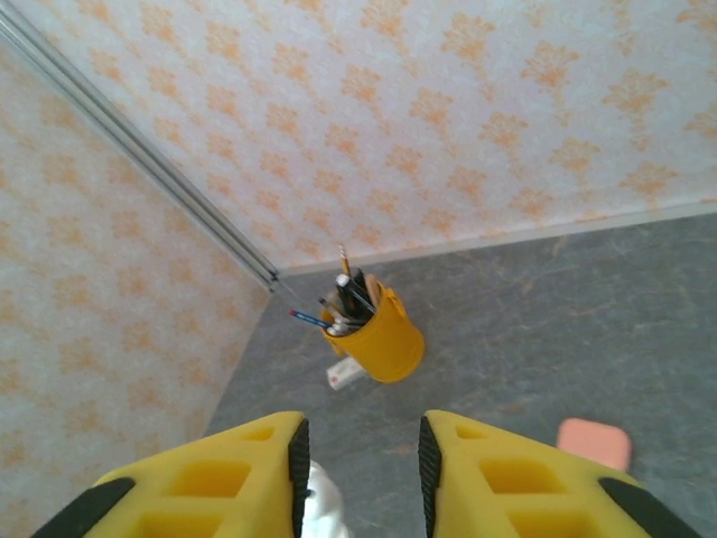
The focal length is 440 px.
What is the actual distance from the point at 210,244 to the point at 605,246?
2.271ft

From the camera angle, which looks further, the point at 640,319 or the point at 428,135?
the point at 428,135

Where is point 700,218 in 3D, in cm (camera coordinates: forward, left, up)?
(50.9, -39.7, 5.6)

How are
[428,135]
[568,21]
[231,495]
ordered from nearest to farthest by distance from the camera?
1. [231,495]
2. [568,21]
3. [428,135]

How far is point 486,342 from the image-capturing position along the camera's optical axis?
0.55 meters

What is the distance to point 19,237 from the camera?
0.62m

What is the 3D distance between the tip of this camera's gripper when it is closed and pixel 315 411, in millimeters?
567

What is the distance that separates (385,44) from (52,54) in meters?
0.52

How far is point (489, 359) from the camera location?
53.7 centimetres

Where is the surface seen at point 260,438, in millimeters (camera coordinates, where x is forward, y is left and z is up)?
(77, 18, -31)

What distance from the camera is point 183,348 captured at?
0.80 m

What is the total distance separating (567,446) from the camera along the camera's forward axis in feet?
1.35

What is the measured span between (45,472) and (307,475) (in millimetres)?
718

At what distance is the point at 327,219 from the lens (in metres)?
0.79

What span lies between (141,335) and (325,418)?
36.2 centimetres

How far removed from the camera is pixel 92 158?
2.328 ft

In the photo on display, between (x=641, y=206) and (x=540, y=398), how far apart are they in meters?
0.30

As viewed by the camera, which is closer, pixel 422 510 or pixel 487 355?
pixel 422 510

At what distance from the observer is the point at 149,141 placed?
2.503 feet

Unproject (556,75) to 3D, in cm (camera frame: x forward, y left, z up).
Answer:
(47.8, -21.3, 20.9)

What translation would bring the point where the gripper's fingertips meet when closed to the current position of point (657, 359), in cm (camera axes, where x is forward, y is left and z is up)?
(34.3, -29.5, -5.9)

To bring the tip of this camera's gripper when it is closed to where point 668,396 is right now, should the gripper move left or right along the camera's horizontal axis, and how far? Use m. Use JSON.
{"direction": "right", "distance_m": 0.289}

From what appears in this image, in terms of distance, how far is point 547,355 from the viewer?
50.0 cm

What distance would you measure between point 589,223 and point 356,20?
1.316ft

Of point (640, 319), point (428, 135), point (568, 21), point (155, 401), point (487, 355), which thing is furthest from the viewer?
point (155, 401)

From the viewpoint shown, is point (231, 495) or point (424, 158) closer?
point (231, 495)

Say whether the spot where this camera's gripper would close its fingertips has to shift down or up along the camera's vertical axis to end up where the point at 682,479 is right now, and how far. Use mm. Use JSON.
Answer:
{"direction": "down", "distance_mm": 146}
